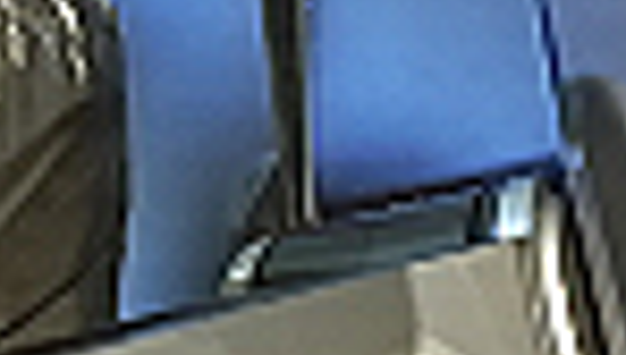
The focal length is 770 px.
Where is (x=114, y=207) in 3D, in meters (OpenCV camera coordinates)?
(-0.097, 0.014, 0.410)

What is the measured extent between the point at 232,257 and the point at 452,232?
195 millimetres

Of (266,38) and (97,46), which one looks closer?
(97,46)

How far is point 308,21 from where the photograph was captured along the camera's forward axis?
1.685 feet

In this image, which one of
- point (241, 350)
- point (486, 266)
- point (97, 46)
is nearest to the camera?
point (241, 350)

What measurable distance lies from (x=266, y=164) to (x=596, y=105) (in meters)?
0.235

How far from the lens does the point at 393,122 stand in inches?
19.12

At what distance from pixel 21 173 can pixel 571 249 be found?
237mm

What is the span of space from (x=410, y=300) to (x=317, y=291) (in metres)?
0.054

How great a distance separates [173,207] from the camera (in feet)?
1.736

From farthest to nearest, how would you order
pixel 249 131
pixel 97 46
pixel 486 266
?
1. pixel 249 131
2. pixel 97 46
3. pixel 486 266

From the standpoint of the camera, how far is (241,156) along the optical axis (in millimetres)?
514

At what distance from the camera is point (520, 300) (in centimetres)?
32.3

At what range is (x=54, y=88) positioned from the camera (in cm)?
35.8

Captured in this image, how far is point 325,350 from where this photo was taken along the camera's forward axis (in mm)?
220

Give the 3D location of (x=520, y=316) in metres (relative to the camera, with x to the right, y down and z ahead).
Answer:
(0.088, 0.060, 0.320)

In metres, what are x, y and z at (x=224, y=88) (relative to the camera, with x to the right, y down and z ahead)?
(-0.055, -0.058, 0.513)

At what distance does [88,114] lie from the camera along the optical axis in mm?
369

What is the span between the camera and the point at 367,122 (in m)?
0.493

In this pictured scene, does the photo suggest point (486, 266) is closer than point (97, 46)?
Yes

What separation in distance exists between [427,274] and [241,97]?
26.1 centimetres

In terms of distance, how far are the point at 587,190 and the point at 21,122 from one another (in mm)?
250

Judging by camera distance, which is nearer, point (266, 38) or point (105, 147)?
point (105, 147)
